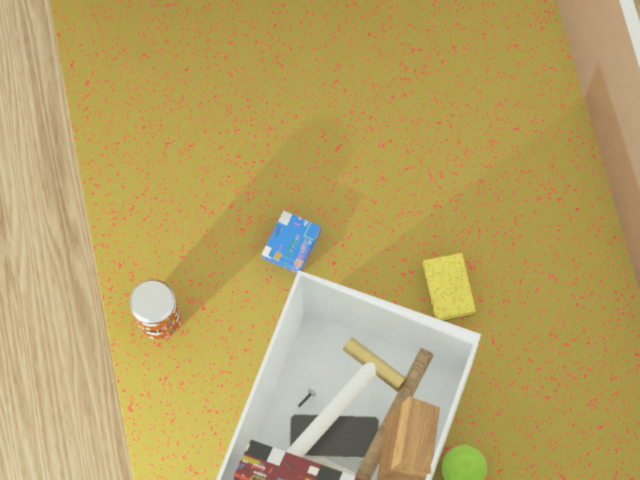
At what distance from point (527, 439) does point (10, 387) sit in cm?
125.0

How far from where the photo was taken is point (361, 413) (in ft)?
8.915

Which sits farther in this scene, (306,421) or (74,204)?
(74,204)

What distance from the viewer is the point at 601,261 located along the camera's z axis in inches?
110.14

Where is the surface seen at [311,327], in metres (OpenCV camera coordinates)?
(-0.014, 0.147, 2.765)

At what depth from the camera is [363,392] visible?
2.728 m

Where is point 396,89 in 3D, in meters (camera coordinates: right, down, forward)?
(0.135, -0.266, 2.904)

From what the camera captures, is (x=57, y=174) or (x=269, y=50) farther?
(x=57, y=174)

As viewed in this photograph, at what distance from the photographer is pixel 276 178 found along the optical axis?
2.854m

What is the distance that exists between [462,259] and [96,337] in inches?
40.51

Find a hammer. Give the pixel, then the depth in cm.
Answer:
(349, 393), 256.3 cm

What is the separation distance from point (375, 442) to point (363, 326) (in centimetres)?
22.8

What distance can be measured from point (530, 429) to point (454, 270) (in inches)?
11.56

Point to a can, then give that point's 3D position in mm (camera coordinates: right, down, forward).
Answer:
[155, 309], at (-267, 113, 2668)

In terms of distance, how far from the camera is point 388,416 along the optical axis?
2573mm

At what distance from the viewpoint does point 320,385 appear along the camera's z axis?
273.3 centimetres

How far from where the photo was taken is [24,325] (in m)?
3.505

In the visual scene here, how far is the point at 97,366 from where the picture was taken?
3474mm
